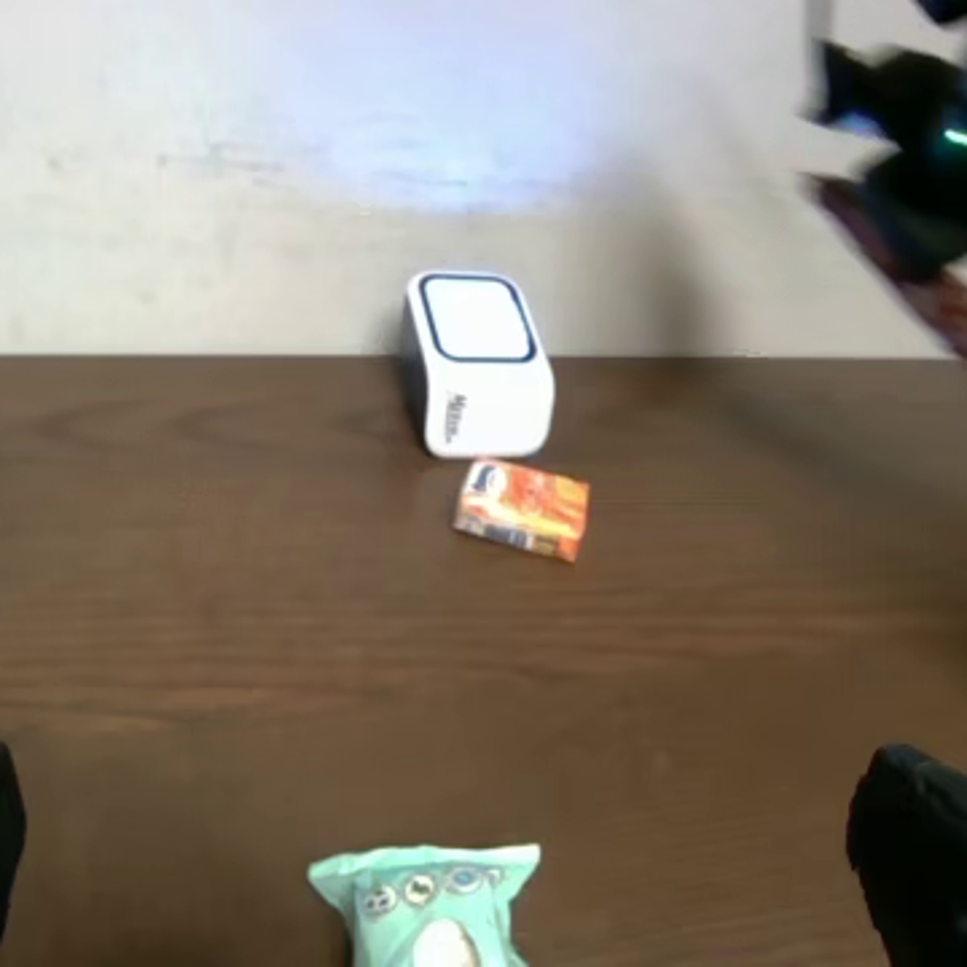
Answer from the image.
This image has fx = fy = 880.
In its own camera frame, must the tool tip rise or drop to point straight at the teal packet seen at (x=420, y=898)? down
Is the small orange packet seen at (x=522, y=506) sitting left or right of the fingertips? right
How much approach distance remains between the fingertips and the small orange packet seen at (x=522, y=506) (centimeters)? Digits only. 40.3
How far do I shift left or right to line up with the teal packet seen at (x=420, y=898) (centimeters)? left by 0.3
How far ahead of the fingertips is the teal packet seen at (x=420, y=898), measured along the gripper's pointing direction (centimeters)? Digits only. 14.0
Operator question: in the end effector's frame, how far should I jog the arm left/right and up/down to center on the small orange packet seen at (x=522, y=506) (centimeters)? right by 5.6, down by 17.4
